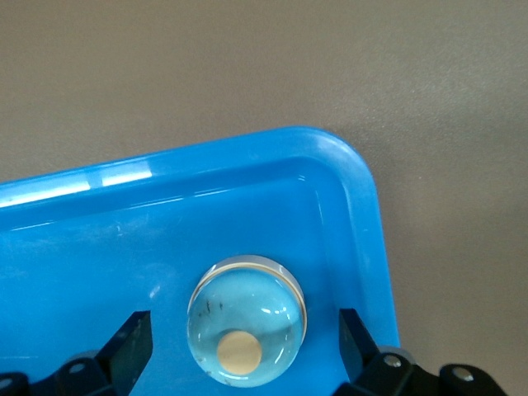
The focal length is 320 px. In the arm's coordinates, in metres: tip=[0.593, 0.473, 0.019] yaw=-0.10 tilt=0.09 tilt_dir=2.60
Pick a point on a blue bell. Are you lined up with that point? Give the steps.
Blue bell: at (247, 320)
Where the gripper would land: (244, 315)
Gap right in the image: about 0.003 m
Gap up in the image: about 0.004 m
Image right, in the arm's axes = (cos(yaw), sin(yaw)) = (cos(-0.10), sin(-0.10)) = (0.995, -0.100)
Image up, in the arm's axes = (-sin(yaw), cos(yaw)) = (0.100, 0.995)
Move = gap right * image right + gap up * image up = 0.003 * (0.995, -0.100) + 0.004 * (0.100, 0.995) = (0.003, 0.004) m
Goal = tip + move = (0.593, 0.473) + (0.003, 0.004) = (0.596, 0.477) m
Length of the move = sqrt(0.003^2 + 0.004^2) = 0.005 m
Lined up (within 0.02 m)? 0.005 < 0.02, so yes
